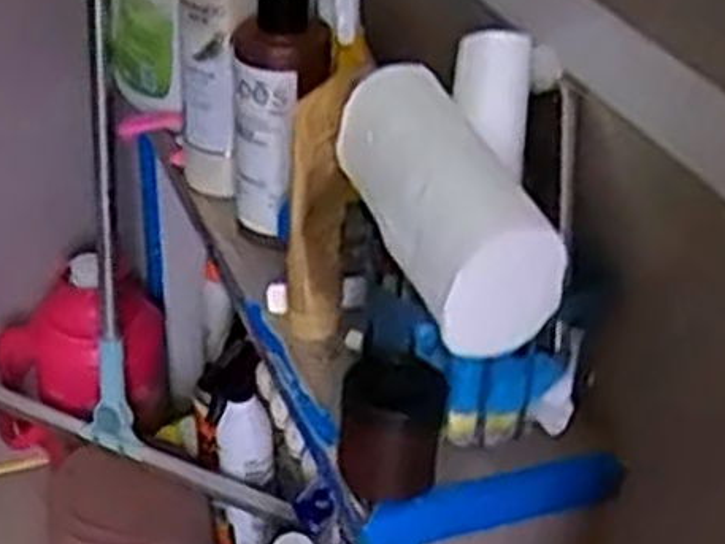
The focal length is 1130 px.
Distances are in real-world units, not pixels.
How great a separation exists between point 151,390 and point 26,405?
0.146 m

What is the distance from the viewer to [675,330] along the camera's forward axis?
64.2 centimetres

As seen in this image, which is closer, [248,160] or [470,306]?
[470,306]

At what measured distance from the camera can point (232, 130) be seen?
2.781 ft

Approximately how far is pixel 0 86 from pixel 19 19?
3.48 inches

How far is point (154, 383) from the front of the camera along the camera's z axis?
1.288 m

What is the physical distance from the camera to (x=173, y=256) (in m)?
1.340

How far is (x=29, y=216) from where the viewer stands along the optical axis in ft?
4.317

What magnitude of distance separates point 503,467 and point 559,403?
56 millimetres

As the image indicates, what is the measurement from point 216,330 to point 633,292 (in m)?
0.744

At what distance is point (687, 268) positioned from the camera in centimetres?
61.5

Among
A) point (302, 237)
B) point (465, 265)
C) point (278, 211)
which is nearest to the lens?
point (465, 265)

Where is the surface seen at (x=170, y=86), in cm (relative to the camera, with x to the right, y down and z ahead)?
(-16.1, -15.5, 94.5)

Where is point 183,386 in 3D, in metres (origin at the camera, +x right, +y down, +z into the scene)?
(-0.217, 0.138, 1.347)

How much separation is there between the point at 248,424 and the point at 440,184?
1.966ft

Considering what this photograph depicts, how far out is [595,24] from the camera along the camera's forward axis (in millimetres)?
633

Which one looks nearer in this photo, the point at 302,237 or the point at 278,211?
the point at 302,237

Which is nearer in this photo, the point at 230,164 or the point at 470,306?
the point at 470,306

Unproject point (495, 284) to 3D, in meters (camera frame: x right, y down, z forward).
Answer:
(0.063, 0.007, 0.558)

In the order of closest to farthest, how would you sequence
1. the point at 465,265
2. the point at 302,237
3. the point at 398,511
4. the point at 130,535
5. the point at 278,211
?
the point at 465,265 < the point at 398,511 < the point at 302,237 < the point at 278,211 < the point at 130,535

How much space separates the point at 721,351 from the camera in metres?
0.606

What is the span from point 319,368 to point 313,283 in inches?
2.44

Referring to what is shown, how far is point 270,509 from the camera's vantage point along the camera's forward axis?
1.093 m
